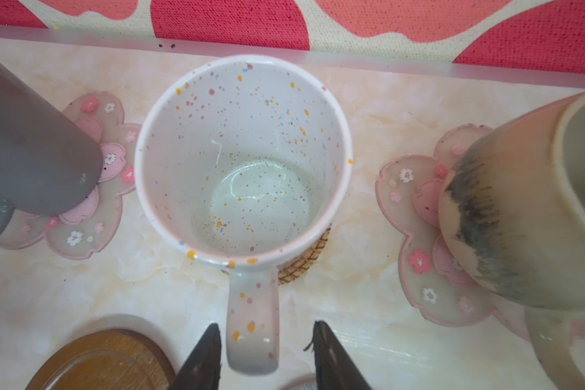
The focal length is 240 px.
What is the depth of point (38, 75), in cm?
25.5
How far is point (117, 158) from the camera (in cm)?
21.5
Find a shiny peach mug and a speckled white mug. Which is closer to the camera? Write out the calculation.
Shiny peach mug: at (520, 197), depth ~ 10.4 cm
Speckled white mug: at (242, 165), depth ~ 17.2 cm
Comparison: 10.4 < 17.2
Closer to the camera: shiny peach mug
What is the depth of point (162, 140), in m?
0.112
